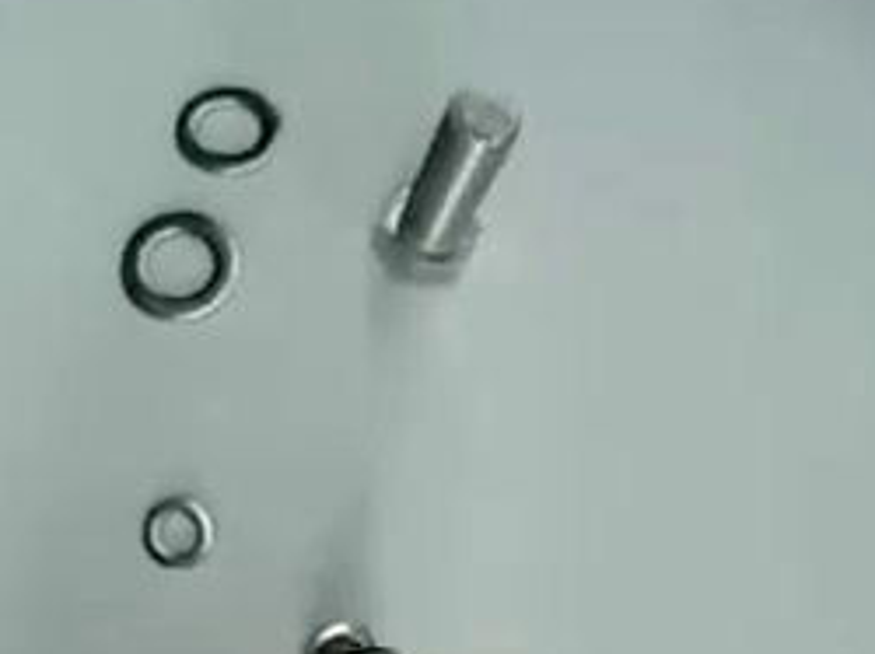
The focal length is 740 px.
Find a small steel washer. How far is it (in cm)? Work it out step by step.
Pixel: (208, 103)
Endpoints: (176, 129), (278, 129)
Size in pixels = 278 - 176 = 102 px
Real size ≈ 3.4 cm
Depth = focal length × real size / size in pixels = 740 × 3.4 / 102 = 24.7 cm
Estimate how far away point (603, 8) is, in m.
0.286
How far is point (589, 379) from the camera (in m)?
0.227
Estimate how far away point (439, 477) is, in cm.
21.0
